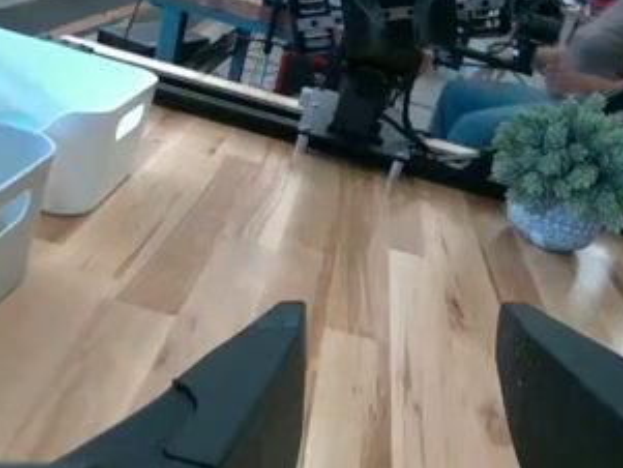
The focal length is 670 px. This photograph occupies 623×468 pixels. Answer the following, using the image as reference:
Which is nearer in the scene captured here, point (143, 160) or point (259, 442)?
point (259, 442)

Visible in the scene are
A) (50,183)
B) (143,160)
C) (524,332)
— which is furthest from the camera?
(143,160)

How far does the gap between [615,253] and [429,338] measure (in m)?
0.342

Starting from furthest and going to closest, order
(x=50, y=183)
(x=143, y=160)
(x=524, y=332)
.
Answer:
1. (x=143, y=160)
2. (x=50, y=183)
3. (x=524, y=332)

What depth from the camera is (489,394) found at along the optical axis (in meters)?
0.415

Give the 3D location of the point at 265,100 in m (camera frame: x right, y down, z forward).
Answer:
(-0.054, -0.163, 0.820)

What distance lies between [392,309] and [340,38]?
9.82 inches

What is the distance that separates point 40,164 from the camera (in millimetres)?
360

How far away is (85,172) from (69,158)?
0.060 ft

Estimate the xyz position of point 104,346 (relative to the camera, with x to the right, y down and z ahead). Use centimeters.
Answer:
(-11.0, 6.0, 36.8)

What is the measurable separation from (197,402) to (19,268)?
35.6cm

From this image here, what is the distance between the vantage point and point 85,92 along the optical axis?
0.571 meters

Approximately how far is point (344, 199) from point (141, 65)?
1.191 ft

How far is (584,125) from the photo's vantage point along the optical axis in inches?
23.55

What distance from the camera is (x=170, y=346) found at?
383mm

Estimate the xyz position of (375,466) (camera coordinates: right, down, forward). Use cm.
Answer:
(3.3, 11.6, 33.7)

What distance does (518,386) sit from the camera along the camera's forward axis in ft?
0.310

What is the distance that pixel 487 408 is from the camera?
0.401m

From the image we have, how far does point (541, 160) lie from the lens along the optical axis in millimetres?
602

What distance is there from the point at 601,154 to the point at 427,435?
1.156 feet

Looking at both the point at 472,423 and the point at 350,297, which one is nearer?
the point at 472,423

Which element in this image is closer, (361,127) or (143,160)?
(143,160)

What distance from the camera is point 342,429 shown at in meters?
0.355
